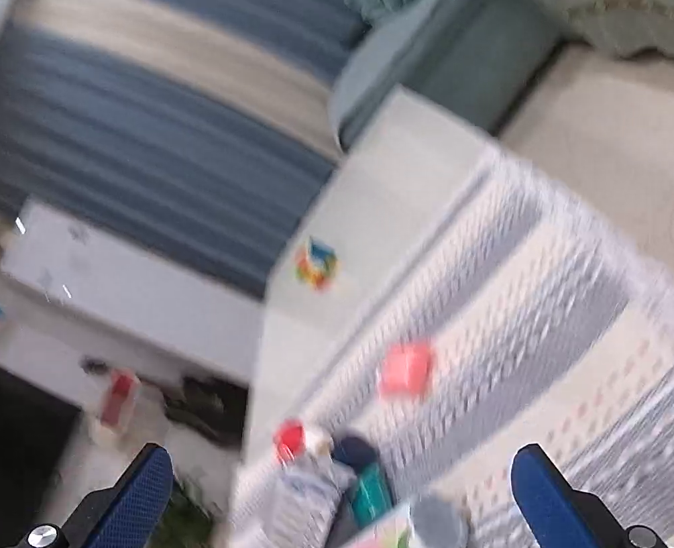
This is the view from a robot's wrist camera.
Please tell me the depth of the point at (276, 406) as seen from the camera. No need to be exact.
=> 68cm
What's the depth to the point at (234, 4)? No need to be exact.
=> 180cm
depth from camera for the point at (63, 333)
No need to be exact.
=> 201cm
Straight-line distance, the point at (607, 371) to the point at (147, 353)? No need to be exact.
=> 243cm
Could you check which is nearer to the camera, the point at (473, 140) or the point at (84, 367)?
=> The point at (473, 140)
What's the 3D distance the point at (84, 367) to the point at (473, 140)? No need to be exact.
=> 223cm
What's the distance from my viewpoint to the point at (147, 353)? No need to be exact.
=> 223cm
